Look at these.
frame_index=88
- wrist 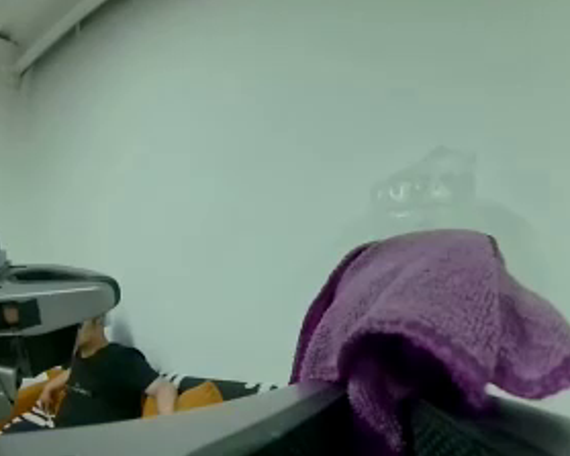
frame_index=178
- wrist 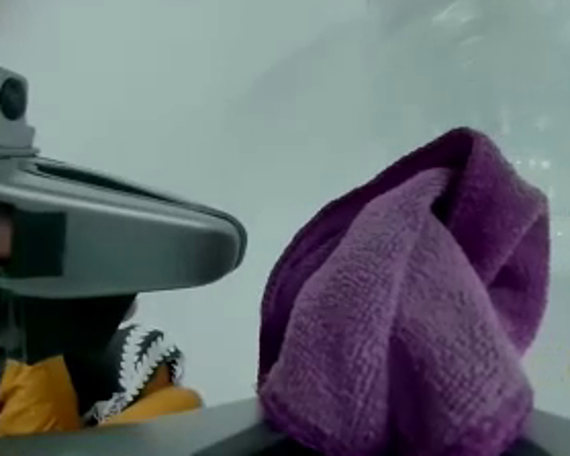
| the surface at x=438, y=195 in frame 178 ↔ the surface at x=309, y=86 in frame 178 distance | 0.5 m. |
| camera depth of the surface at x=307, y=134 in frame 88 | 1.1 m. |
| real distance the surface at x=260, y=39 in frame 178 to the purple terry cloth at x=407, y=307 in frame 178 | 0.6 m. |
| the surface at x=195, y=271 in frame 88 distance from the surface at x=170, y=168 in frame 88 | 0.5 m. |
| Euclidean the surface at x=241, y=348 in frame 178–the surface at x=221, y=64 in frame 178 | 0.6 m. |
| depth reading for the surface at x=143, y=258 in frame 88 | 1.5 m. |
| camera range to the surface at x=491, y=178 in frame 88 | 0.8 m. |
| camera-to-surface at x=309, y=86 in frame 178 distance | 0.5 m. |
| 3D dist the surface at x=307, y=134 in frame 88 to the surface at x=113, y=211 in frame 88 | 1.1 m. |
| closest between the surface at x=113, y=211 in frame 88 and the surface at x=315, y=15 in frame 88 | The surface at x=315, y=15 in frame 88. |
